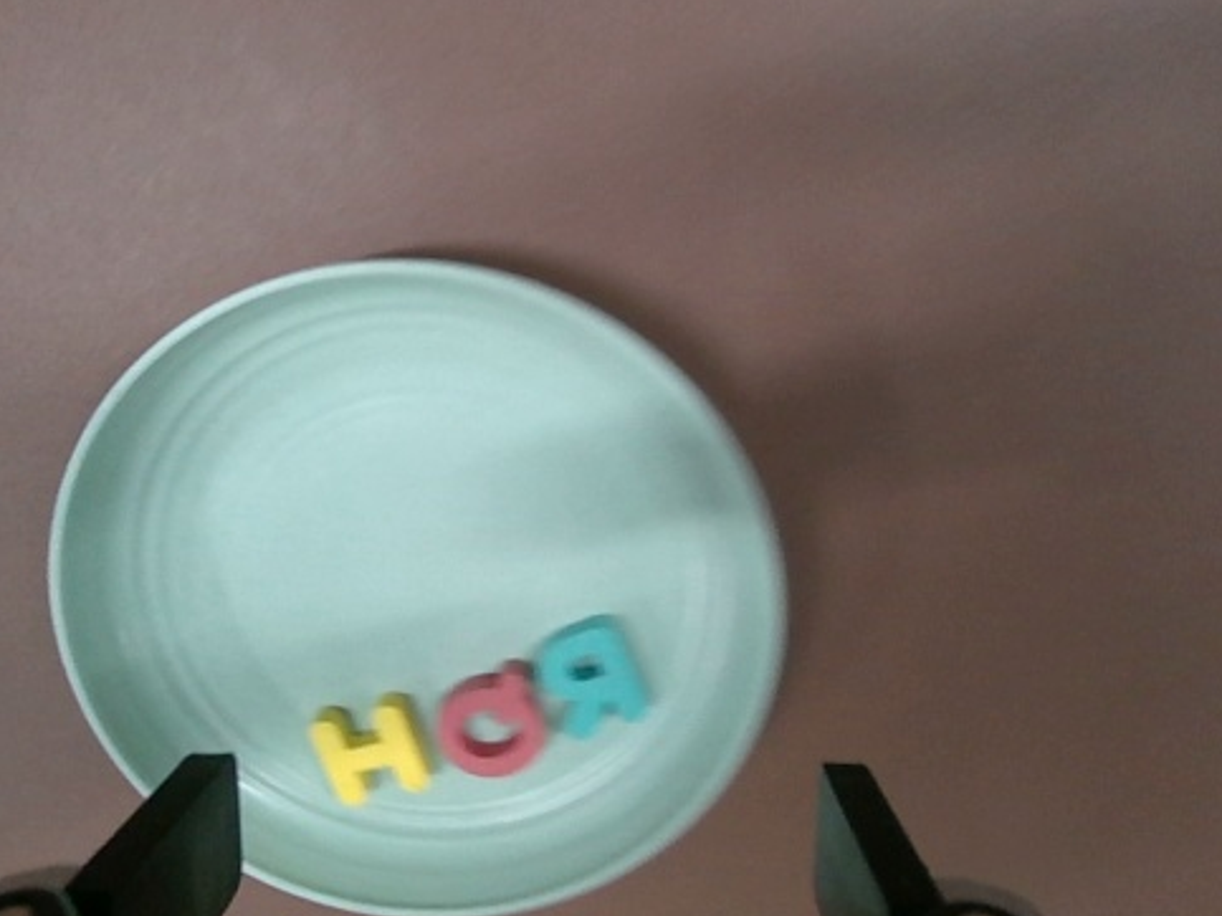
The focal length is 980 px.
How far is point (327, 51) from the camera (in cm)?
25.1
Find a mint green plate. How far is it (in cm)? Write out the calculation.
Location: (373, 474)
Opposite edges: (51, 589), (783, 589)
Size in pixels = 783 - 51 = 732 px
Actual size ≈ 19.8 cm
Depth = focal length · actual size / size in pixels = 980 · 19.8 / 732 = 26.5 cm
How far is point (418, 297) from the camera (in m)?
0.25
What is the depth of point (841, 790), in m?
0.14
